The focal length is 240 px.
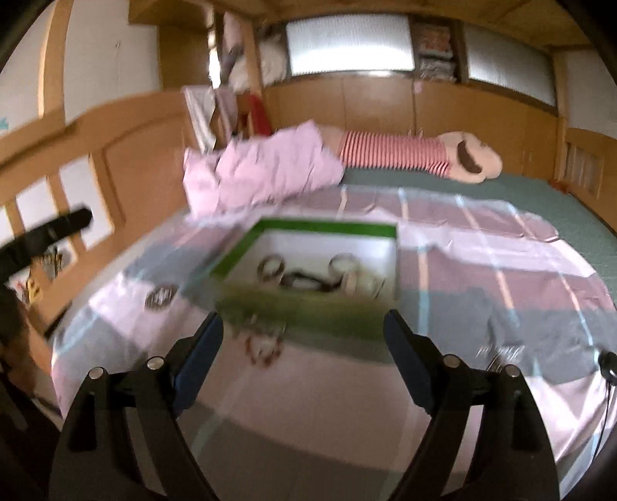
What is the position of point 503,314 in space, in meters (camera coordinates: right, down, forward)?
(0.308, 0.098, 0.262)

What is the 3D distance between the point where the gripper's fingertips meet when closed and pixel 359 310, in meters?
0.159

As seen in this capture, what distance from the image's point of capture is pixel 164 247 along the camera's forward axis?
57.9 centimetres

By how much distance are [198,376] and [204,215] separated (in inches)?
26.66

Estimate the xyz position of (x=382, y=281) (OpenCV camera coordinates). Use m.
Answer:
(0.123, 0.049, 0.361)

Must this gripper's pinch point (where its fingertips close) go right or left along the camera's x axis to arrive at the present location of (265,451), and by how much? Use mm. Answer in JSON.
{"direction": "left", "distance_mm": 42}

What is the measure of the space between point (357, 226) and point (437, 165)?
729 millimetres

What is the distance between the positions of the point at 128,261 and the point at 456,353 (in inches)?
29.75

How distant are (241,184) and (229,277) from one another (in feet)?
1.296

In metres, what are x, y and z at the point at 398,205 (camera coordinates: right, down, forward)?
(0.270, -0.132, 0.643)

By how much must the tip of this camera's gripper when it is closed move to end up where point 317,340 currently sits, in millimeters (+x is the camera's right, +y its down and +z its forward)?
(16, 84, 177)

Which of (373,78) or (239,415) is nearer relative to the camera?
(239,415)

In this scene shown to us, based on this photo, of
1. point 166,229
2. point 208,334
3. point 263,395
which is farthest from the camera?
point 166,229

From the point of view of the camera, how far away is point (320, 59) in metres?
1.026

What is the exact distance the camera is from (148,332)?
32.7 cm

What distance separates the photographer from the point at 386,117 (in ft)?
3.492

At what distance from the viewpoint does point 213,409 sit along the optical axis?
8.76 inches

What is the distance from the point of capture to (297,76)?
1111 mm

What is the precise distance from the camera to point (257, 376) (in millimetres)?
264

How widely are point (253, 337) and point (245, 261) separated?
0.161 metres

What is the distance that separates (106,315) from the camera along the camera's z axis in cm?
35.6

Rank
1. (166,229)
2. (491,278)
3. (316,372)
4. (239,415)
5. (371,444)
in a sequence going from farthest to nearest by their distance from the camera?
(166,229)
(491,278)
(316,372)
(239,415)
(371,444)

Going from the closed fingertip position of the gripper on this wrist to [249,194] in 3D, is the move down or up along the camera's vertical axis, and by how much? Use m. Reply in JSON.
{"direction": "up", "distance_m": 0.207}

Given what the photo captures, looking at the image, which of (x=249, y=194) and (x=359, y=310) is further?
(x=249, y=194)

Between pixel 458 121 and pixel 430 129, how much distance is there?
0.180m

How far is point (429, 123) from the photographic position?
1.004 metres
